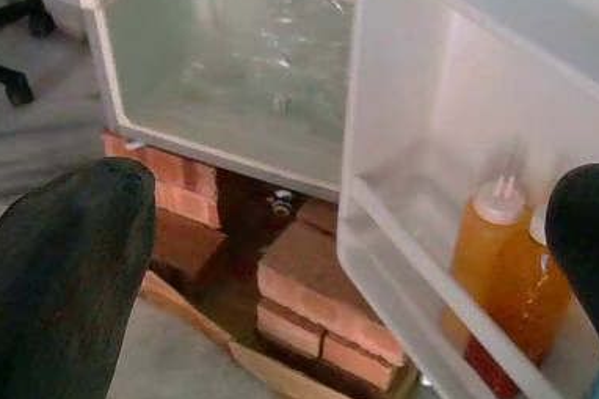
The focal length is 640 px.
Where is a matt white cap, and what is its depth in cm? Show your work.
Location: (499, 201)
Edge pixels: (477, 213), (521, 193)
Size in the image = sqrt((521 - 477)^2 + (213 - 193)^2) = 48 px
Real size: about 3.8 cm
Distance = focal length * real size / size in the image = 640 * 3.8 / 48 = 50.7 cm
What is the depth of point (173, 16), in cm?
91.7
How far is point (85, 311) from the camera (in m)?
0.075
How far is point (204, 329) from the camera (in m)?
0.906
